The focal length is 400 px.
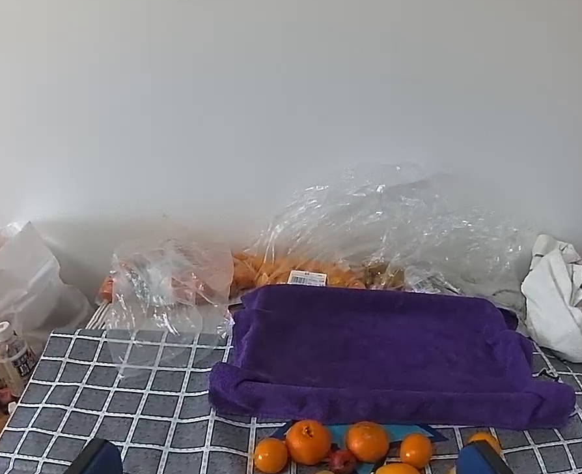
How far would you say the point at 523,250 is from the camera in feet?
2.01

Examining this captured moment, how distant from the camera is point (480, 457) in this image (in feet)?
0.28

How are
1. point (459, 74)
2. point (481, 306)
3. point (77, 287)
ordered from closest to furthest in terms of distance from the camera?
point (481, 306), point (459, 74), point (77, 287)

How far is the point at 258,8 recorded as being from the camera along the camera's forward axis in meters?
0.56

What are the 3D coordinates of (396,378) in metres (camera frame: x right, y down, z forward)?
(0.122, 0.158, 0.426)

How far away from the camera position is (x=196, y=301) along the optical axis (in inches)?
20.26

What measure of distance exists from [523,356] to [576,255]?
308mm

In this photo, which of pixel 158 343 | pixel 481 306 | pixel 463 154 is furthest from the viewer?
pixel 463 154

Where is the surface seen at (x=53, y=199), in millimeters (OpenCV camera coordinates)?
(-442, -93, 659)

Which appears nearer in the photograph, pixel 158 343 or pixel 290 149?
pixel 158 343

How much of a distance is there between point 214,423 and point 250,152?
426 millimetres

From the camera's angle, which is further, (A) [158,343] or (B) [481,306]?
(B) [481,306]

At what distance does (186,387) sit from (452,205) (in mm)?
501

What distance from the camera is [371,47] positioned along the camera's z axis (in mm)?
579

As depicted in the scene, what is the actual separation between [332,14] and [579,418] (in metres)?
0.65

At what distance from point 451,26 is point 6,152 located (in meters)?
0.81

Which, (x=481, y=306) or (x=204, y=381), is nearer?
(x=204, y=381)

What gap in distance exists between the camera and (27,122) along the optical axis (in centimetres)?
60.9

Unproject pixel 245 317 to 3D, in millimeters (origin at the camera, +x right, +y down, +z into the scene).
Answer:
(-55, 97, 478)

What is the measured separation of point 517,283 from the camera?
0.61m

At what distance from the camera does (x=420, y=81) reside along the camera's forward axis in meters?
0.59

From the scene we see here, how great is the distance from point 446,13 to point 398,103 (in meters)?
0.19

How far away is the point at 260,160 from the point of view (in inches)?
25.34
